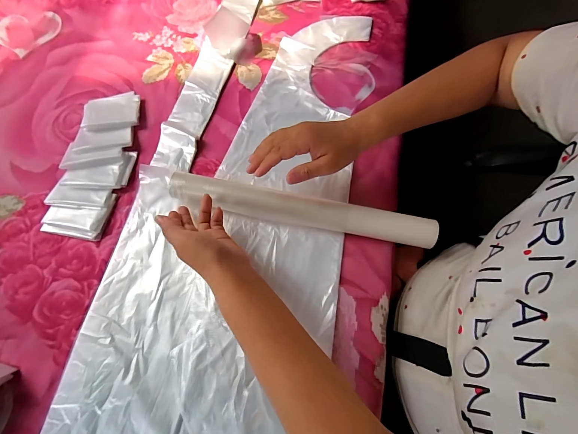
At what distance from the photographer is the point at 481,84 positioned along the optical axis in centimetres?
32.8

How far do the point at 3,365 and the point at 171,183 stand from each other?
0.290 m

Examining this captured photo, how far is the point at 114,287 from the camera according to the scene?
14.42 inches

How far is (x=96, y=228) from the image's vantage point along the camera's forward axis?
0.391 metres

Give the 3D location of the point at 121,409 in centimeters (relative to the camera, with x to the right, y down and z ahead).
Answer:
(-18.8, 21.7, 31.7)

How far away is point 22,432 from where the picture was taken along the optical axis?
0.316 m

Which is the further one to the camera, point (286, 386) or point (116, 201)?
point (116, 201)

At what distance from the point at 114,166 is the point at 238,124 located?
0.197 metres

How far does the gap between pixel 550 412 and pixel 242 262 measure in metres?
0.256

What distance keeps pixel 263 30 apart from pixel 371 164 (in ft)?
1.158

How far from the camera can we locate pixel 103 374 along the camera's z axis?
0.329 metres

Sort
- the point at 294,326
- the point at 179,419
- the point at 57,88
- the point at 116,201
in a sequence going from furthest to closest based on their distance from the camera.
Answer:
1. the point at 57,88
2. the point at 116,201
3. the point at 179,419
4. the point at 294,326

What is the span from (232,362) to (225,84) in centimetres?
43.6

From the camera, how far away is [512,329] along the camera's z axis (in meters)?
0.219

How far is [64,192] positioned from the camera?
0.402 m

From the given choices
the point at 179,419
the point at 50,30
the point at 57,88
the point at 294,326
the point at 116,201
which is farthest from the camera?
the point at 50,30

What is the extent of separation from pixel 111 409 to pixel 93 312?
113mm

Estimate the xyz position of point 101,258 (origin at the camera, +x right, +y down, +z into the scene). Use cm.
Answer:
(-25.7, 5.6, 38.7)

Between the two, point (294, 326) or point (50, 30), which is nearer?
point (294, 326)

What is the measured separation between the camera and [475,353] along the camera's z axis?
0.231 m

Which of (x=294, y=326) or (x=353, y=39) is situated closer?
(x=294, y=326)

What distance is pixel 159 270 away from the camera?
1.237 feet

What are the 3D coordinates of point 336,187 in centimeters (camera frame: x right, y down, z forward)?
(7.1, -4.3, 41.8)
